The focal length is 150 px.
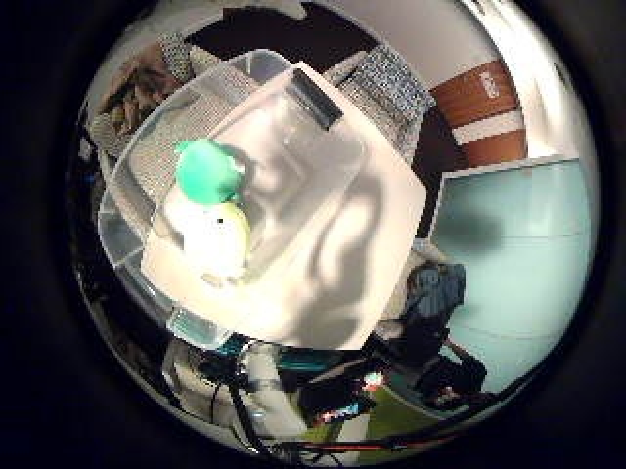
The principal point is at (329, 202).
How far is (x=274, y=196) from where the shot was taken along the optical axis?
33.1 cm

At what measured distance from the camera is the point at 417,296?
3.495 ft

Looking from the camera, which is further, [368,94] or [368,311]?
[368,94]

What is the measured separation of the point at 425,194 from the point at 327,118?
65.2 cm

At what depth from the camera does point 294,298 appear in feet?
1.149

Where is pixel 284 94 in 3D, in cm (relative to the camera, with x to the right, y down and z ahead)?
(-9.5, -20.9, 24.4)

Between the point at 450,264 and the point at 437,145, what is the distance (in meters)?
2.485

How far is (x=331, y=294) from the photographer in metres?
0.403

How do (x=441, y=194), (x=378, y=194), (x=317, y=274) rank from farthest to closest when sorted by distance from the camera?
(x=441, y=194) > (x=378, y=194) > (x=317, y=274)

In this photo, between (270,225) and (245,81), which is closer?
(245,81)

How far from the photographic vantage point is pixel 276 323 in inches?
12.54

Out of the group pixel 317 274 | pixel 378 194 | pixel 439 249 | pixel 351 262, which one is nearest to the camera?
pixel 317 274

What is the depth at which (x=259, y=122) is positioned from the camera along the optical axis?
314 mm

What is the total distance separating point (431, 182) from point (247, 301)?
2.776 meters

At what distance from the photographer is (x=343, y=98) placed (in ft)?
1.500

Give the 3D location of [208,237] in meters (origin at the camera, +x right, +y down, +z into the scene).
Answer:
(-0.207, 0.063, 0.194)

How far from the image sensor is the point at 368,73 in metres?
0.879

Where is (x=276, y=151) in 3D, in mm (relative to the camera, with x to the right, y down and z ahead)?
(-136, -119, 336)

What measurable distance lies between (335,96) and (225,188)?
1.474 feet

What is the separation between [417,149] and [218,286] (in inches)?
104.98

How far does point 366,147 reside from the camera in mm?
494

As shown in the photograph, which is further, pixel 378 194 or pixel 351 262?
pixel 378 194

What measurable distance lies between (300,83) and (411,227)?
650mm
